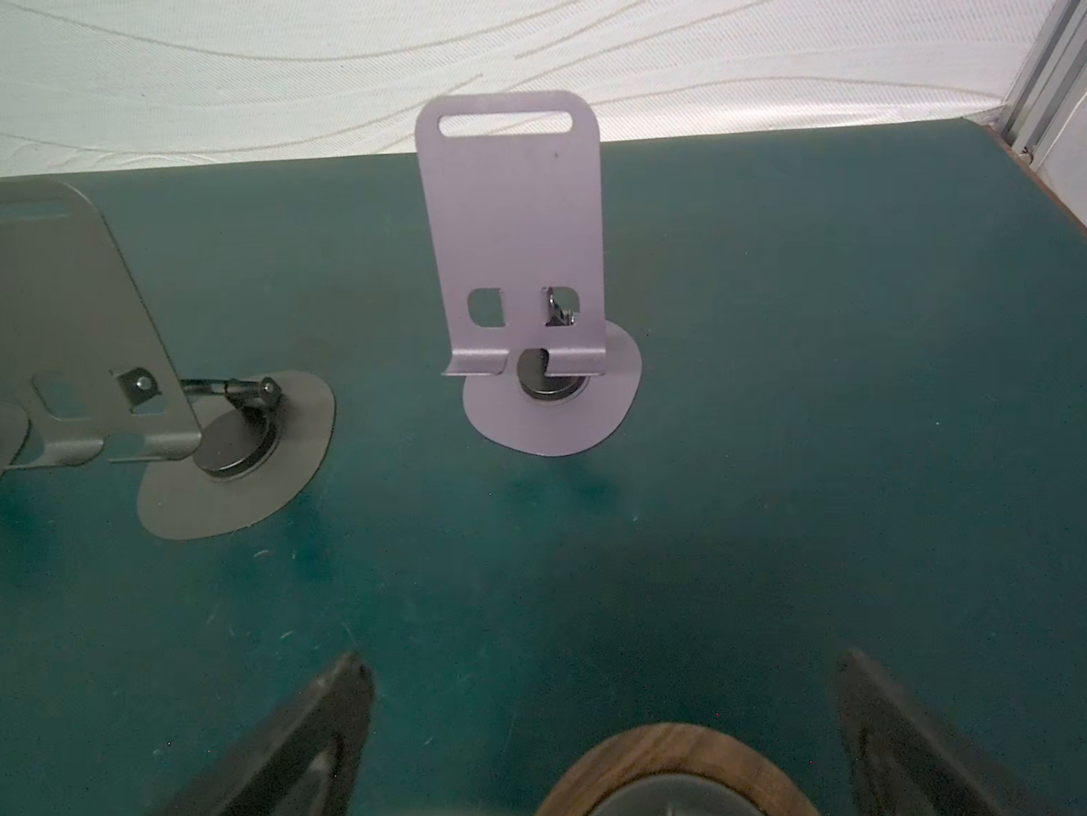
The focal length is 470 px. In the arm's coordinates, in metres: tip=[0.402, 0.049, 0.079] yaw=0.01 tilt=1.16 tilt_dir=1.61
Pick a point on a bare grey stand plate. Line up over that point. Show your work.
Bare grey stand plate: pixel (193, 506)
Where the gripper would land: (609, 728)
Error right in the image ≈ -0.175 m
Error up in the image ≈ 0.078 m
Image right, in the arm's axes = (cos(yaw), sin(yaw)) = (cos(0.01), sin(0.01)) = (1.000, 0.010)
Image up, in the arm's axes = (-sin(yaw), cos(yaw)) = (-0.010, 1.000)
Move = error right * image right + error up * image up = -0.175 * (1.000, 0.010) + 0.078 * (-0.010, 1.000) = (-0.176, 0.076) m
New position = tip + move = (0.402, 0.049) + (-0.176, 0.076) = (0.226, 0.125) m
Length of the move = sqrt((-0.176)^2 + 0.076^2) = 0.192 m
Lined up to begin with (within 0.02 m)? 0.192 >= 0.02, so no
